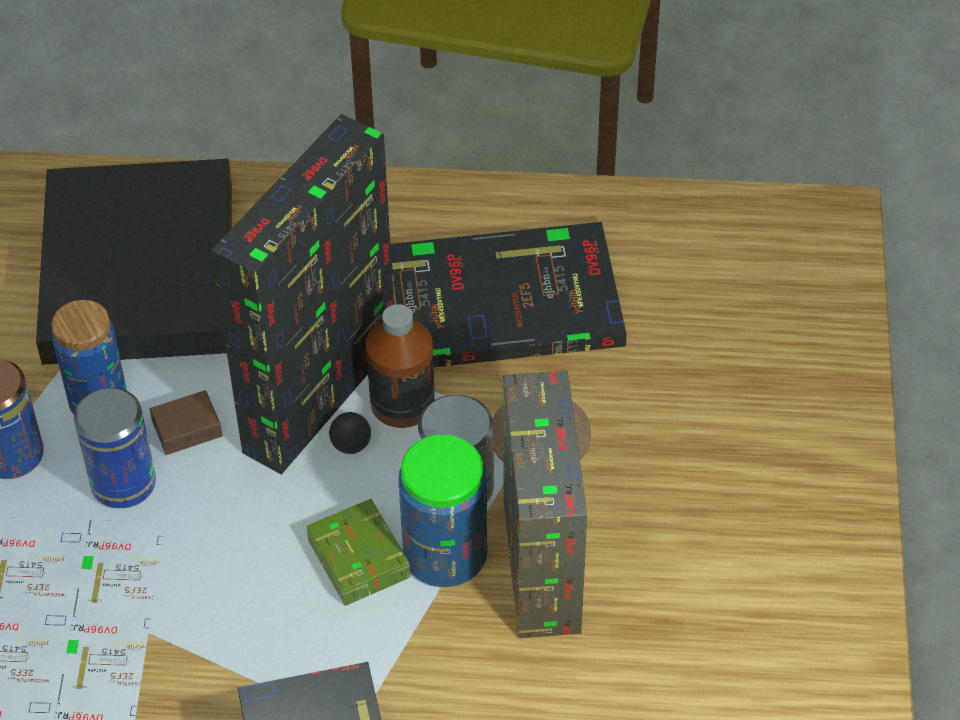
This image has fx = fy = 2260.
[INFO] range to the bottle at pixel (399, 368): 7.4 ft
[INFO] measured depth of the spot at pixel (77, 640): 7.2 ft
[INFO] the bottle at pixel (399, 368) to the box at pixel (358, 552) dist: 0.6 ft
